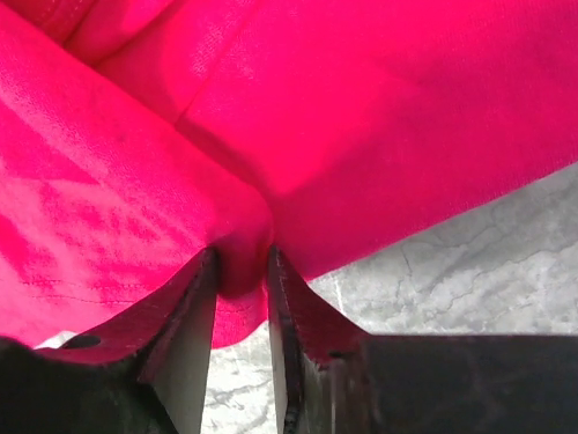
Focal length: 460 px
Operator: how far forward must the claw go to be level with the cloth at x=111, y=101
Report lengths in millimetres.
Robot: About 24 millimetres.
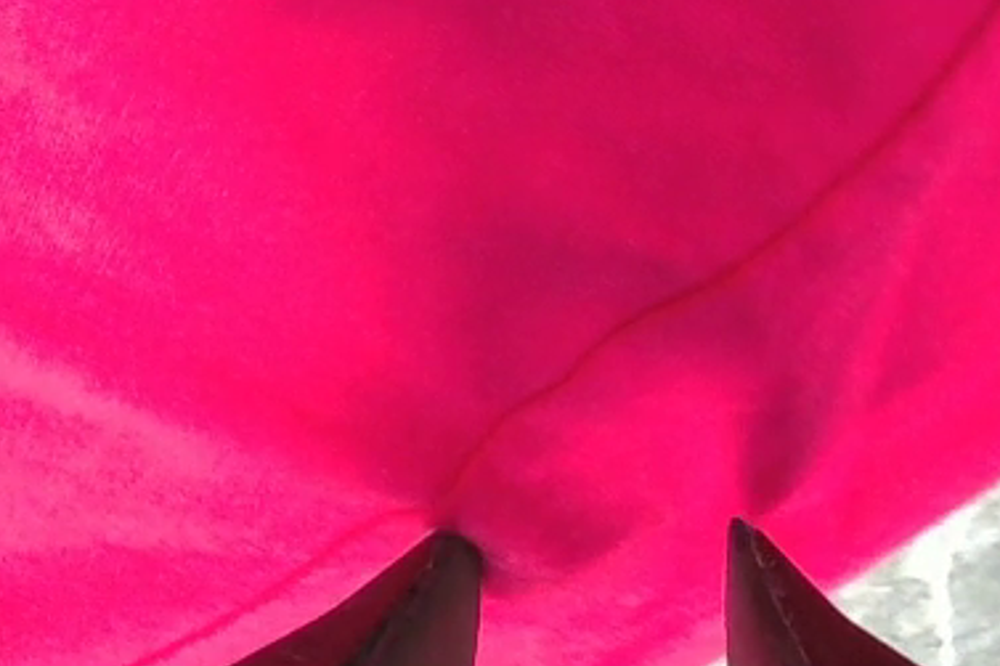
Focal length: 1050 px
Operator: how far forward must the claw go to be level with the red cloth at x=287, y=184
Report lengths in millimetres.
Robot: About 12 millimetres.
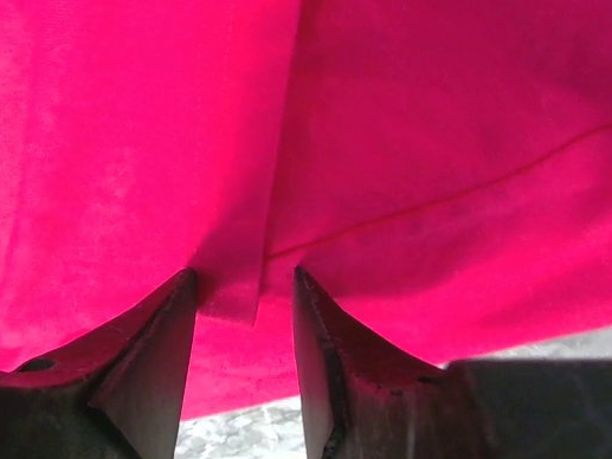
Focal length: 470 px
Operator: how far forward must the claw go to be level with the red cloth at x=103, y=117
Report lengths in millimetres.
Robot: About 19 millimetres.
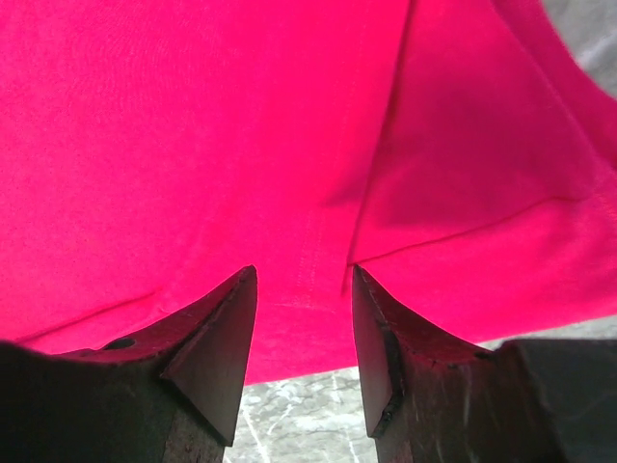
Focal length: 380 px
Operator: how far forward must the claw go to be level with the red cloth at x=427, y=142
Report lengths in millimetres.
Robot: About 38 millimetres.
